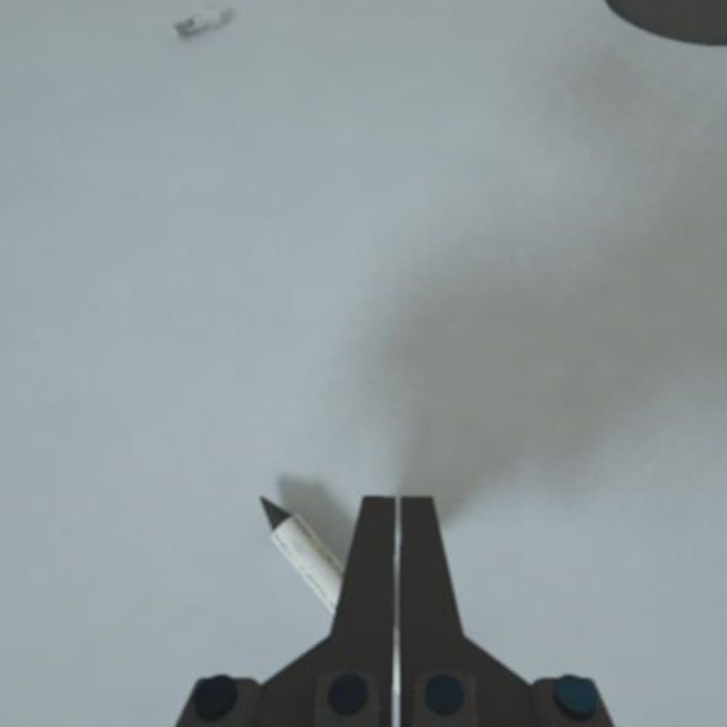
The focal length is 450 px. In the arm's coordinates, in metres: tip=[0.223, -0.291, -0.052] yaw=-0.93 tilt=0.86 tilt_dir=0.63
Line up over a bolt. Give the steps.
Bolt: pixel (197, 22)
Where the gripper would land if lowered straight down: (396, 549)
Offset right in the image ~ -0.102 m
Offset up in the image ~ 0.252 m
Image right, in the arm's axes = (cos(yaw), sin(yaw)) = (cos(-0.93), sin(-0.93)) = (0.598, -0.802)
Image up, in the arm's axes = (-sin(yaw), cos(yaw)) = (0.802, 0.598)
Move = offset right * image right + offset up * image up = -0.102 * (0.598, -0.802) + 0.252 * (0.802, 0.598) = (0.141, 0.232) m
Goal = tip + move = (0.223, -0.291) + (0.141, 0.232) = (0.364, -0.059) m
Length of the move = sqrt(0.141**2 + 0.232**2) = 0.271 m
Lined up already (within 0.02 m)? 0.271 >= 0.02, so no
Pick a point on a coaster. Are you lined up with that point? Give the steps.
Coaster: pixel (699, 17)
Where the gripper would land if lowered straight down: (396, 549)
Offset right in the image ~ 0.166 m
Offset up in the image ~ 0.283 m
Image right, in the arm's axes = (cos(yaw), sin(yaw)) = (cos(-0.93), sin(-0.93)) = (0.598, -0.802)
Image up, in the arm's axes = (-sin(yaw), cos(yaw)) = (0.802, 0.598)
Move = offset right * image right + offset up * image up = 0.166 * (0.598, -0.802) + 0.283 * (0.802, 0.598) = (0.326, 0.036) m
Goal = tip + move = (0.223, -0.291) + (0.326, 0.036) = (0.549, -0.255) m
Length of the move = sqrt(0.326**2 + 0.036**2) = 0.328 m
Lined up (within 0.02 m)? 0.328 >= 0.02, so no
